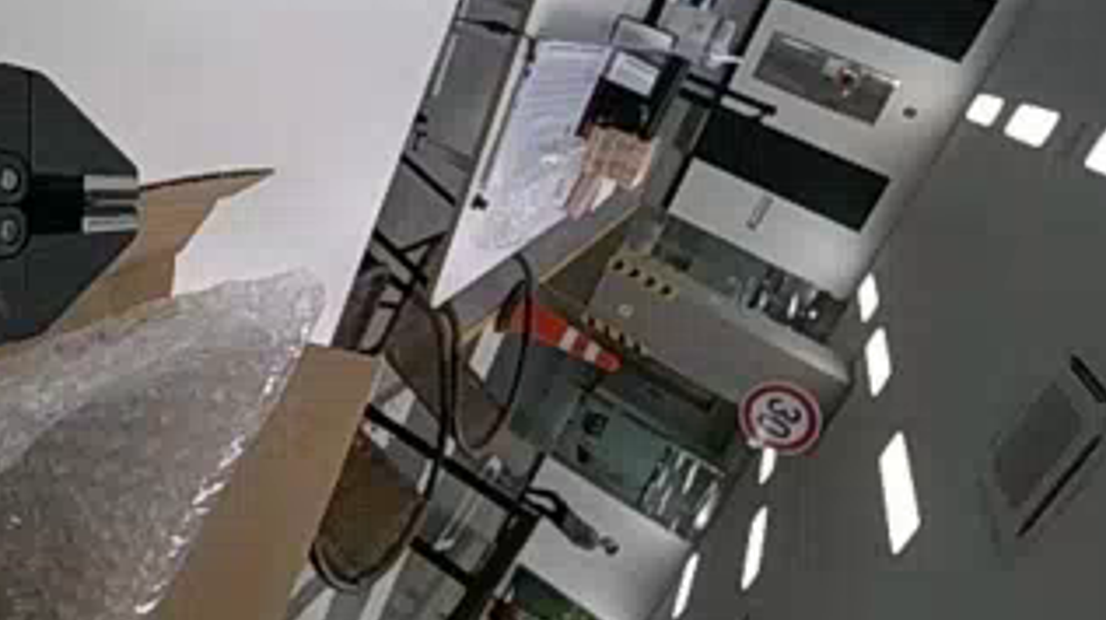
Tell me the distance from the viewpoint to the round red-rimmed sign. Tell me briefly.
Roughly 14.9 feet from the viewpoint.
Could you tell me the width of the round red-rimmed sign? Tell me briefly.
I'd put it at 1.5 feet.
